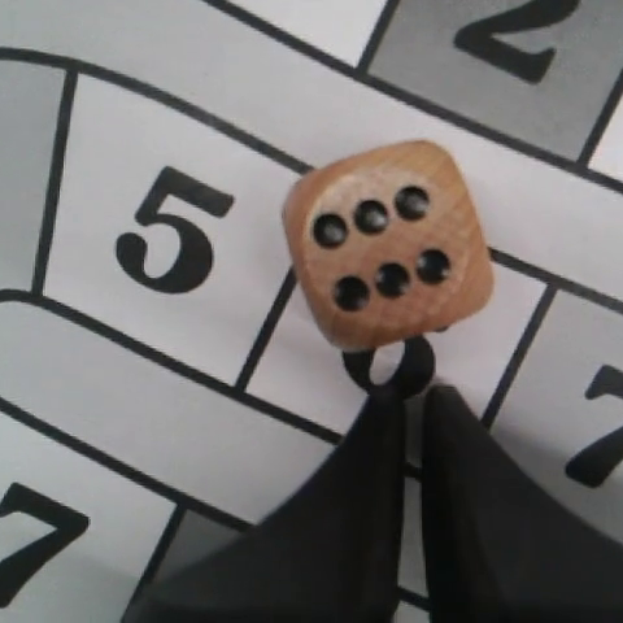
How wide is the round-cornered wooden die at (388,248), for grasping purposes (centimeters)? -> About 2.8 centimeters across.
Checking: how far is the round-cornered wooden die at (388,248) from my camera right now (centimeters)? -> I'd say 9.5 centimeters.
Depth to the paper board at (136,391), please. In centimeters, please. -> Looks like 12.7 centimeters.
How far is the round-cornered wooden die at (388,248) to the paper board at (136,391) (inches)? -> 2.5 inches or so.
